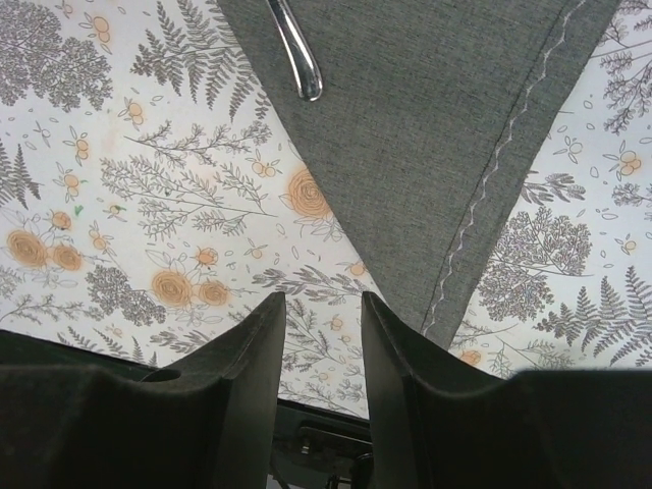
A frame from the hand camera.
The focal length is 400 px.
The side of the gripper that the shiny metal utensil @ (309,80) is on is the left.
Counting only the direction the gripper points, the shiny metal utensil @ (309,80) is ahead of the jaw tips by 193 millimeters.
